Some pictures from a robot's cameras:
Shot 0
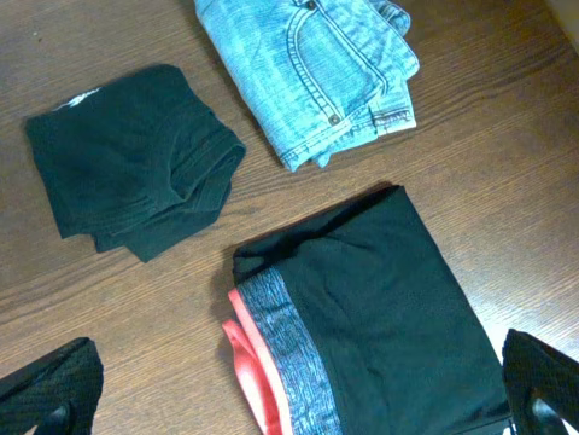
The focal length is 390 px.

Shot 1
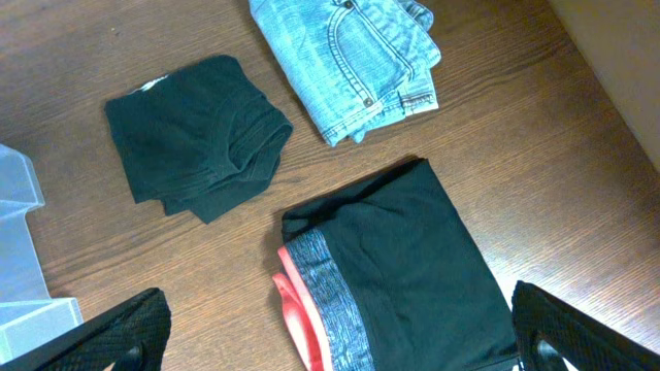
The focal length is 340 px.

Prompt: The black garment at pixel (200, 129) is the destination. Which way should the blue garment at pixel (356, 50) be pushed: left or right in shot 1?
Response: left

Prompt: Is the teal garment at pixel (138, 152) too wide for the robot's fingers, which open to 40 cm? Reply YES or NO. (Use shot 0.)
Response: NO

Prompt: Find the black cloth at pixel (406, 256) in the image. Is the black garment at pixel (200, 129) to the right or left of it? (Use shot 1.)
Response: left

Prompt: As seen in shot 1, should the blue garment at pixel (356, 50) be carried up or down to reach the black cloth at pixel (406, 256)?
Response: down

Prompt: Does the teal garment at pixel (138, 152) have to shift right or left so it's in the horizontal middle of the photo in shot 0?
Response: right

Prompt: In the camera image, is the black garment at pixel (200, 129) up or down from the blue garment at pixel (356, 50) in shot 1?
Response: down

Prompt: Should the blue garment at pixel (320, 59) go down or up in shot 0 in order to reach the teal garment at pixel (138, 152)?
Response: down

